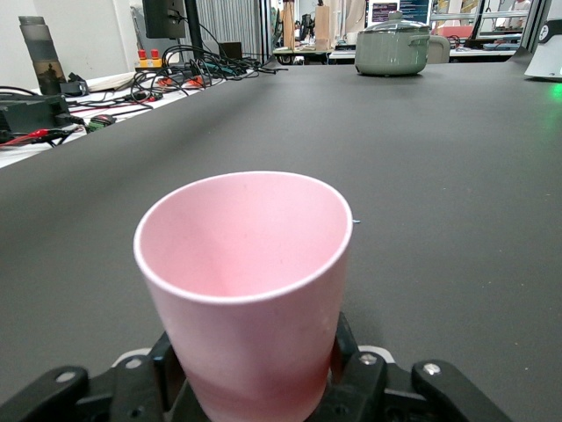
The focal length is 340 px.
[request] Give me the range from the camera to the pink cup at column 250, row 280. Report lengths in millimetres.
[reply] about 159 mm
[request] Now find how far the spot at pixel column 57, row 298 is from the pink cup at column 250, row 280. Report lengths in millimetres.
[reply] about 129 mm
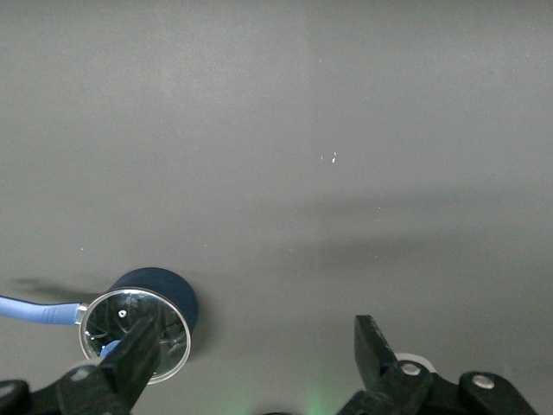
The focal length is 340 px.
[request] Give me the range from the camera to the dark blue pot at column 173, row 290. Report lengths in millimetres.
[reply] about 545 mm
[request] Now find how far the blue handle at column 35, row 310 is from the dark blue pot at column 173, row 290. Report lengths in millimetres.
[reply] about 201 mm
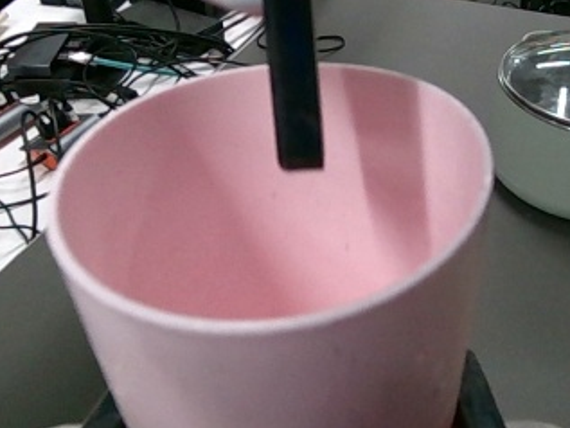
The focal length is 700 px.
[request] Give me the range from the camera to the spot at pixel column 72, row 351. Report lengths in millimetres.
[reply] about 700 mm
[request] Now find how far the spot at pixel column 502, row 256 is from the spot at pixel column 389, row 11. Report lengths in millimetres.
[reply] about 626 mm
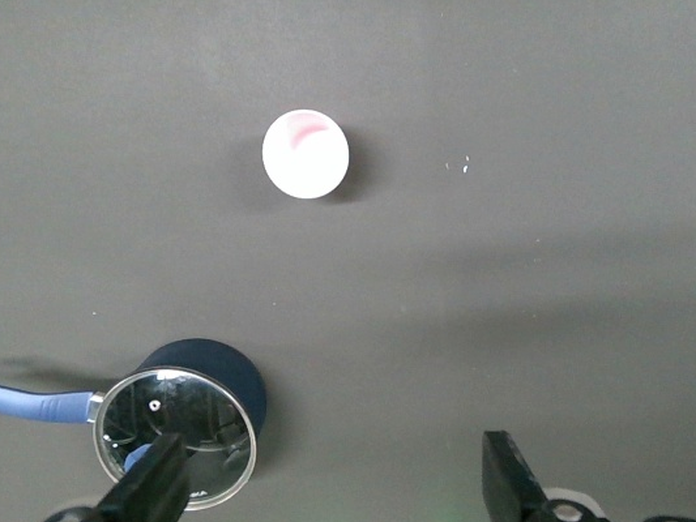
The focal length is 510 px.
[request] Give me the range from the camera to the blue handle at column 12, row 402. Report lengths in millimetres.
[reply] about 528 mm
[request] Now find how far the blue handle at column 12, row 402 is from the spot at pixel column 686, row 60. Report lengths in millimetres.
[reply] about 761 mm
